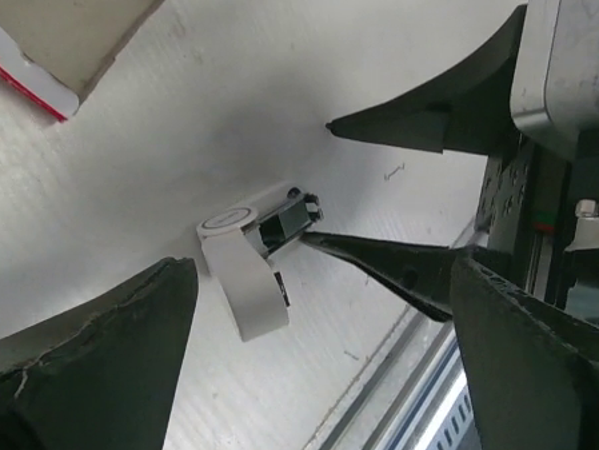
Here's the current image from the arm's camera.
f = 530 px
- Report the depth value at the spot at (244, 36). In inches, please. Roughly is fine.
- The depth is 9 inches.
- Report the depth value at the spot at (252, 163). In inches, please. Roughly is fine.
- The depth is 9 inches.
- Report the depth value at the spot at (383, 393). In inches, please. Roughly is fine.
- The depth is 13 inches.
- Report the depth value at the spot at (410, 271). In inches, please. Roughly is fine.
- The depth is 8 inches.
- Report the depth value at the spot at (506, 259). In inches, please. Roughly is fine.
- The depth is 6 inches.
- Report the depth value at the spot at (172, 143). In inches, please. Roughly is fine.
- The depth is 8 inches.
